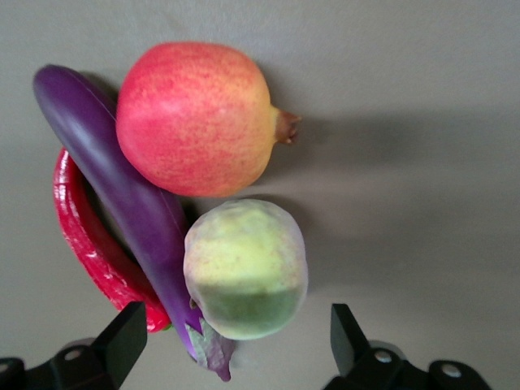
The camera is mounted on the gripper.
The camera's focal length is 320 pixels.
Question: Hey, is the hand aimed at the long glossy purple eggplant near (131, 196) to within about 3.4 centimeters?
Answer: No.

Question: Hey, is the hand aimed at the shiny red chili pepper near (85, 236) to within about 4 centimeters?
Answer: No.

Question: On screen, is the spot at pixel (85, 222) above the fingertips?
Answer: Yes.

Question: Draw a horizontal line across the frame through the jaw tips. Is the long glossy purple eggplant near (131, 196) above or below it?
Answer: In the frame, the long glossy purple eggplant near (131, 196) is above the jaw tips.

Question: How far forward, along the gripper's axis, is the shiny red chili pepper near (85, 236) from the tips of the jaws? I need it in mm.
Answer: It's 41 millimeters.

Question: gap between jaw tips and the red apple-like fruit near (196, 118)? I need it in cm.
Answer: Around 10.0 centimeters to the red apple-like fruit near (196, 118).

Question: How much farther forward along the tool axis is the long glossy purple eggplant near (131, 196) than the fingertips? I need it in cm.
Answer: Looks like 1.8 centimeters.

